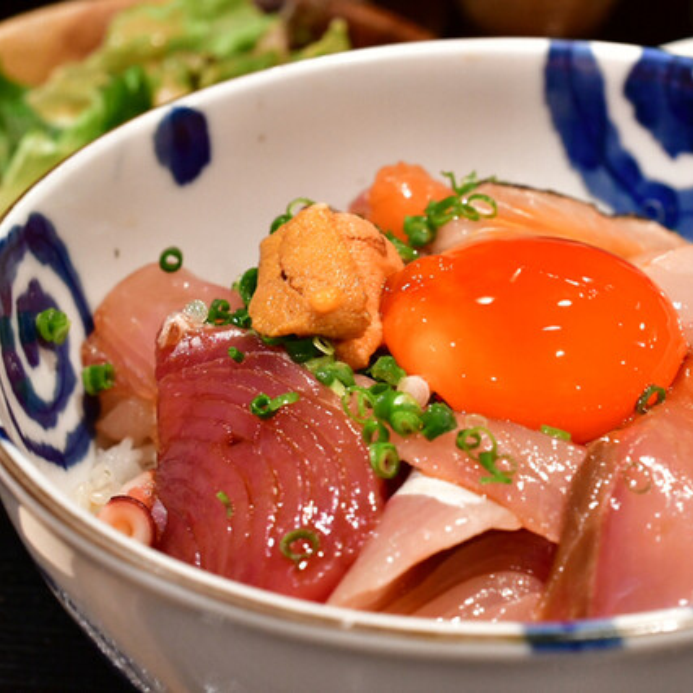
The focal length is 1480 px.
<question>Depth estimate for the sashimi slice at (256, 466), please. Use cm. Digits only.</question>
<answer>19.1</answer>
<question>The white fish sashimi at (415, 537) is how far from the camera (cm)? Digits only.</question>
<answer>17.9</answer>
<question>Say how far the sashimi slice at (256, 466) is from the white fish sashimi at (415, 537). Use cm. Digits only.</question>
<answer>2.5</answer>
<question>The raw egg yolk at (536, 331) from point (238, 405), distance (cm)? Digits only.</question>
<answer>4.1</answer>
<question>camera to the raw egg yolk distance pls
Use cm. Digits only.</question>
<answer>19.9</answer>
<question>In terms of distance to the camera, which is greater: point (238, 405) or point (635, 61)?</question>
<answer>point (635, 61)</answer>
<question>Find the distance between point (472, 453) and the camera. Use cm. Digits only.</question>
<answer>18.7</answer>
